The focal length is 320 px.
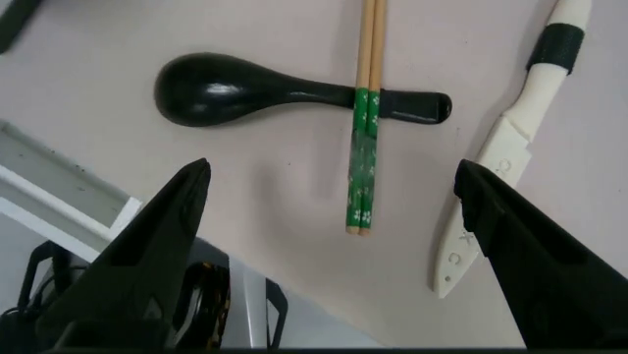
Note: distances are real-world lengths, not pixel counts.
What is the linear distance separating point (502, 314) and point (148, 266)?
8.69 inches

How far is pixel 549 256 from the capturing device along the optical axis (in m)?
0.07

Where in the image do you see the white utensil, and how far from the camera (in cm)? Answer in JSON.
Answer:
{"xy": [500, 156], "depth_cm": 19.7}

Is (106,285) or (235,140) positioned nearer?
(106,285)

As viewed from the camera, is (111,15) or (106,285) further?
(111,15)

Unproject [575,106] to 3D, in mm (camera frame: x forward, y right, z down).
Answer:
(215, 180, -48)

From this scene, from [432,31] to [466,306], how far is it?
6.96 inches

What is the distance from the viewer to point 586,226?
21.5 centimetres

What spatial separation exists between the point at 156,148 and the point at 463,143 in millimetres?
188

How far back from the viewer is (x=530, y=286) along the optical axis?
79 mm

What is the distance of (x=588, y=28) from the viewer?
0.22 metres

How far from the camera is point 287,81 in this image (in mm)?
165

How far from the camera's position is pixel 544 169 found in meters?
0.21

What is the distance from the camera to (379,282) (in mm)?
196

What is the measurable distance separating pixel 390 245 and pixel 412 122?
0.08 metres

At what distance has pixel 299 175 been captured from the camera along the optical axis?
191mm

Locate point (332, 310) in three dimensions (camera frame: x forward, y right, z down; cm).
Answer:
(19.3, 1.3, 8.0)
